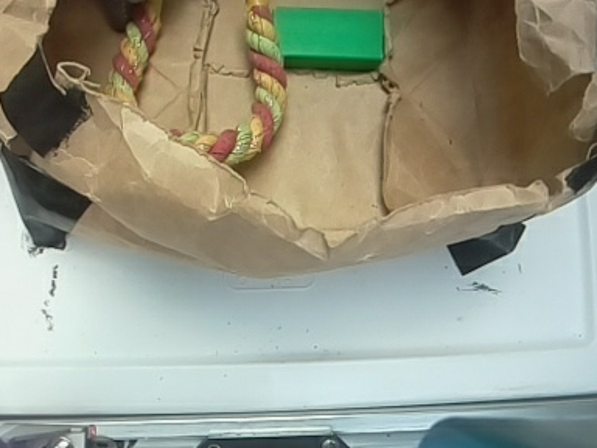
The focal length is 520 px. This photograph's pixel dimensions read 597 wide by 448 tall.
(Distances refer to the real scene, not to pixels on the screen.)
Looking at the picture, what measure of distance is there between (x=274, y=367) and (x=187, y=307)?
0.190ft

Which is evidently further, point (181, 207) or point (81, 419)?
point (81, 419)

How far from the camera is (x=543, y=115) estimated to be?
0.260 m

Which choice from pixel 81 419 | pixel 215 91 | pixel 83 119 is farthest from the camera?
pixel 215 91

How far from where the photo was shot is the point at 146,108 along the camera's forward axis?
0.285 m

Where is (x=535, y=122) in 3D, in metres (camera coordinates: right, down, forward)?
(0.116, -0.050, 0.274)

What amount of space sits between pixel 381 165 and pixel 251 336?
12.1cm

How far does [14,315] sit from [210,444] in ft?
0.422

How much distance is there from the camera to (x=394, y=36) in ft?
1.013

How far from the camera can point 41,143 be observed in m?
0.168

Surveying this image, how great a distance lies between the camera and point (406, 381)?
0.932ft

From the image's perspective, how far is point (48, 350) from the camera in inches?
10.11

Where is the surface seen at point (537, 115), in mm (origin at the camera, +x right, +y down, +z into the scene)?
(116, -52, 272)

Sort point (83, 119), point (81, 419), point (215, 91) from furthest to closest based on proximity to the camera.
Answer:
point (215, 91) > point (81, 419) > point (83, 119)

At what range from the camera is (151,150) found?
0.163 m

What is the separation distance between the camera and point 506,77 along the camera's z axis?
309 mm

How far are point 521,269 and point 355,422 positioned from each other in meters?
0.127

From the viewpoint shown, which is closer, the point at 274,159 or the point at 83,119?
the point at 83,119

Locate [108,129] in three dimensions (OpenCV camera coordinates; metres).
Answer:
(-0.061, -0.031, 0.163)

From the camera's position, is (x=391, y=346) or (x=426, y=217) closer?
(x=426, y=217)

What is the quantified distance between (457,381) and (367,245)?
15.9 cm

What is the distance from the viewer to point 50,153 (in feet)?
0.558

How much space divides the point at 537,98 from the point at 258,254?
17.7 cm
